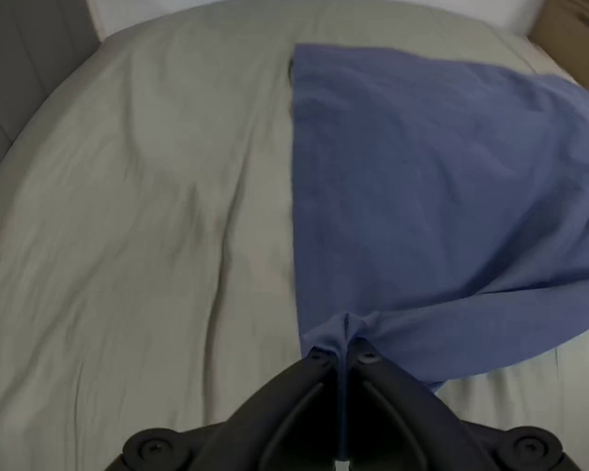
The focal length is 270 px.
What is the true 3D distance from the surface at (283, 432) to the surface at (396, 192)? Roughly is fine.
about 165 mm
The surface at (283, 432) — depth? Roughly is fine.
about 58 mm
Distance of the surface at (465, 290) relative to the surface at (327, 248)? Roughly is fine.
about 93 mm
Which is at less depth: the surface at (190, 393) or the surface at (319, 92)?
the surface at (190, 393)
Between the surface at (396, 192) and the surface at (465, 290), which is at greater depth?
the surface at (396, 192)
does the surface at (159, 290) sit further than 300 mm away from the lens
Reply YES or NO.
NO
